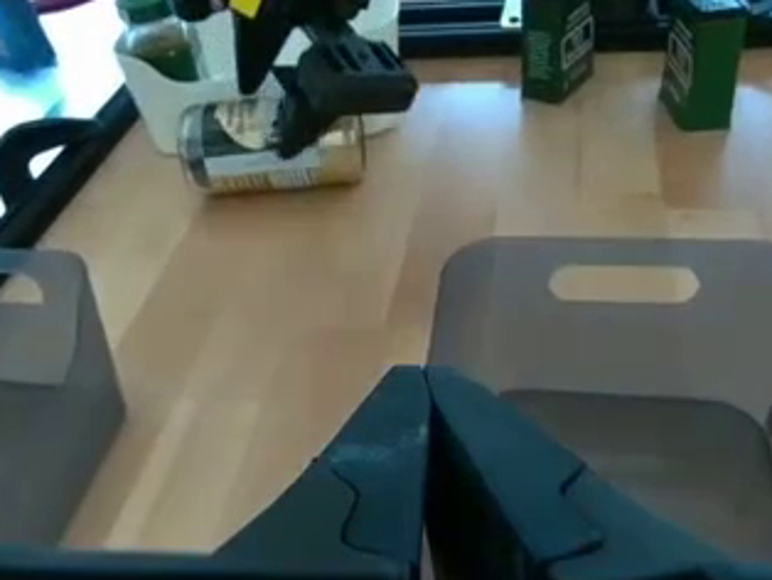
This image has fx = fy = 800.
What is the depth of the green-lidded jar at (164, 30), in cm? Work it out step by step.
True size ≈ 4.3 cm
Endpoints: (126, 30), (193, 30)
Apparent size = 193 - 126 = 67 px
Depth = focal length · true size / apparent size = 800 · 4.3 / 67 = 51.3 cm
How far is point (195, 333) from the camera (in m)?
0.417
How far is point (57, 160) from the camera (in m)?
0.552
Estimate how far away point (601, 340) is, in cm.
33.1
